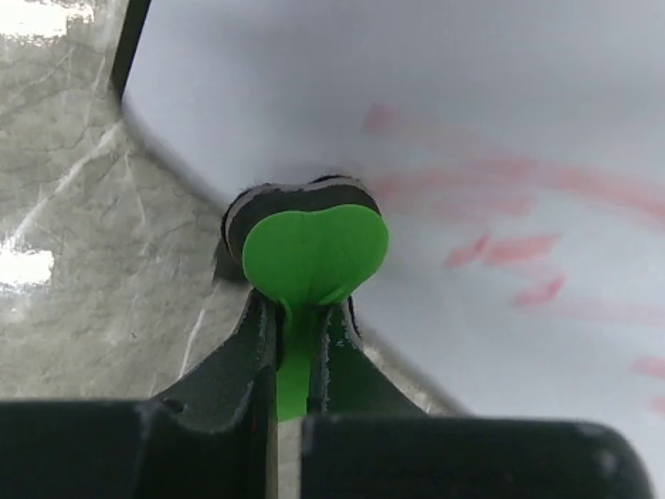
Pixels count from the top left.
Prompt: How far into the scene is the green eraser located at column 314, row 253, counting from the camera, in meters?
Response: 0.125

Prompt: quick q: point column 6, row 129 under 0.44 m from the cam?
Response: yes

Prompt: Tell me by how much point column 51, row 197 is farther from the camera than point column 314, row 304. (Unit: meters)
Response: 0.070

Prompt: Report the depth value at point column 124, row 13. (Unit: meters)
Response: 0.189

